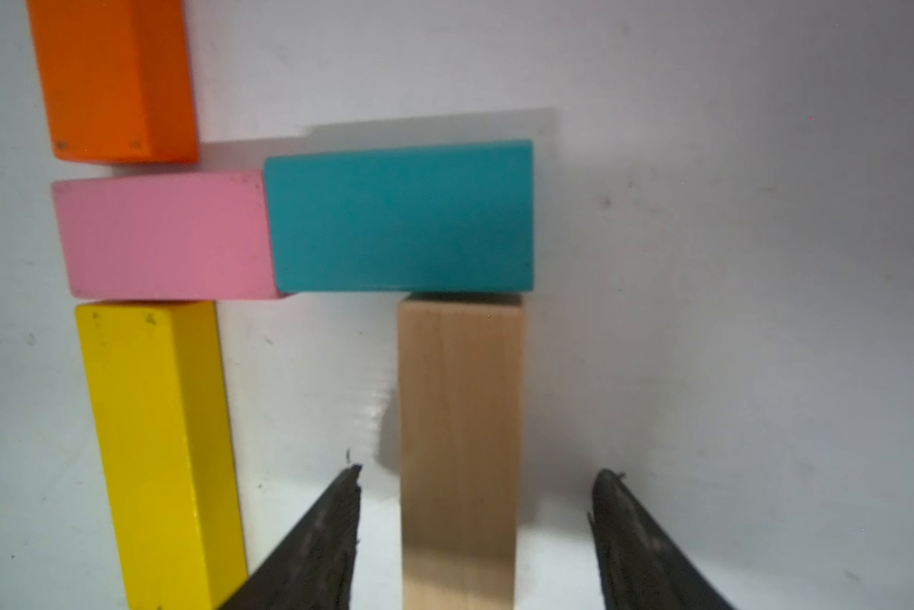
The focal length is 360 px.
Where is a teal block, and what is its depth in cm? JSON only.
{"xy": [414, 218], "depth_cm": 7.8}
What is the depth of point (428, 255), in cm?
7.9
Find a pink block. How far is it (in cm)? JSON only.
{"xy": [169, 236], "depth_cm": 8.7}
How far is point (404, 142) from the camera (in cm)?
8.7
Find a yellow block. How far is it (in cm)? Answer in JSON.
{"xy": [150, 346], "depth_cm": 9.5}
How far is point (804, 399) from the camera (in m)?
0.086
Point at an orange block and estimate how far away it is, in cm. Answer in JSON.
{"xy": [104, 7], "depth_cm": 8.0}
